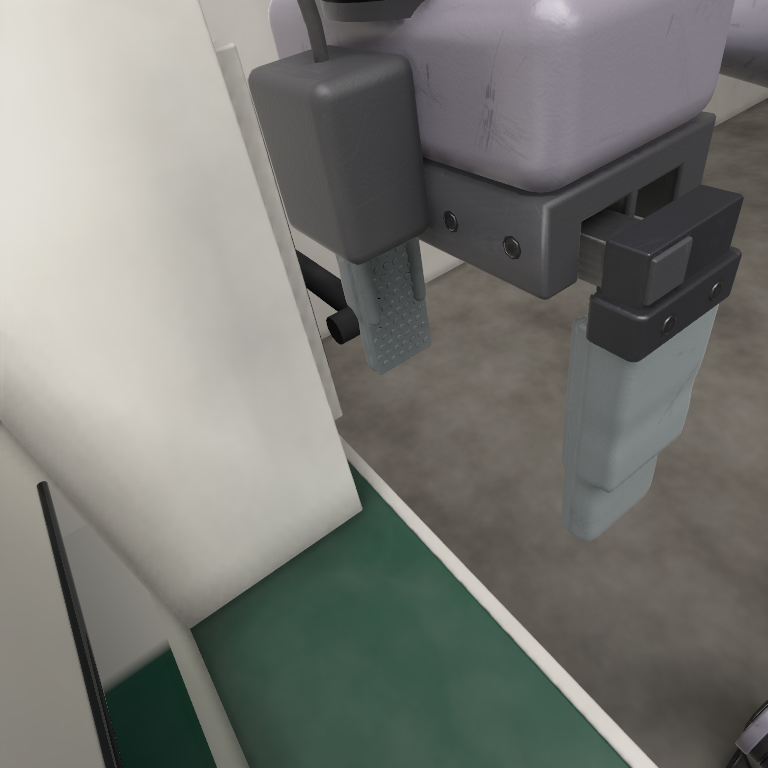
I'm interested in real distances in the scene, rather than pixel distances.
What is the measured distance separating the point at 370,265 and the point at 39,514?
180 millimetres

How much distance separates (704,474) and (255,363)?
1.428 meters

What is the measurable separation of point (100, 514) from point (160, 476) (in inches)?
1.50

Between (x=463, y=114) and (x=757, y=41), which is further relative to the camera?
(x=757, y=41)

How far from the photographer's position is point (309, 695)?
365 mm

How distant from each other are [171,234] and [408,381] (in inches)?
63.14

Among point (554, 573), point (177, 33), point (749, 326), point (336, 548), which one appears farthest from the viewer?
point (749, 326)

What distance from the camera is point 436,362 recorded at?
190.6 centimetres

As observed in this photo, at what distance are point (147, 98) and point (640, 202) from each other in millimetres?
209

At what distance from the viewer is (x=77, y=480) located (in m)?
0.299

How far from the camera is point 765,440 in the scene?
4.771 feet

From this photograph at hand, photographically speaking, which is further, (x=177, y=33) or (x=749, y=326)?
(x=749, y=326)

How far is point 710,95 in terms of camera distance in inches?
4.04

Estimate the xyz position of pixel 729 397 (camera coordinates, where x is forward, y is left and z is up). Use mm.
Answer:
(1581, -999, -39)

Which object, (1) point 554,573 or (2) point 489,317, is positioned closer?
(1) point 554,573

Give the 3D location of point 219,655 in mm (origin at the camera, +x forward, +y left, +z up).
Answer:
(395, 119, -196)

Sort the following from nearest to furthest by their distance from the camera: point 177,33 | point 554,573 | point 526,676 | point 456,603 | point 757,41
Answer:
point 177,33 → point 757,41 → point 526,676 → point 456,603 → point 554,573

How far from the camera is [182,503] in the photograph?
1.147 feet

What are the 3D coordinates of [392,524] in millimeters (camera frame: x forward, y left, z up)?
(453, -7, -116)

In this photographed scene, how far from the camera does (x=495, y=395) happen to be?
1.741 meters

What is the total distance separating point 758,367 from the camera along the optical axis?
164.8 centimetres

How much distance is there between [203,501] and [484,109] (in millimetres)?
324

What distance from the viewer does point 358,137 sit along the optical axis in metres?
0.100
